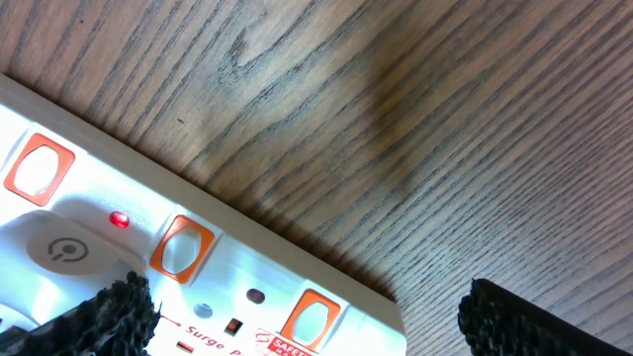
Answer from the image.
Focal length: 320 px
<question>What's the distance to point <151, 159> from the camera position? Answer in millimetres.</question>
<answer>Point <151, 159> sits about 131mm away.</answer>
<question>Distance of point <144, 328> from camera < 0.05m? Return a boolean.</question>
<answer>false</answer>
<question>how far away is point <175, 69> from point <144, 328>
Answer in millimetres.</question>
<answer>roughly 87mm</answer>
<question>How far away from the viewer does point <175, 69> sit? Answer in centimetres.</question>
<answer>It's 11.8cm away.</answer>
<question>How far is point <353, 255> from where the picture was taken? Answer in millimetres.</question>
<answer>Its depth is about 139mm.</answer>
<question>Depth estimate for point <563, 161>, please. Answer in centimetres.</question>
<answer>Estimated at 11.9cm.</answer>
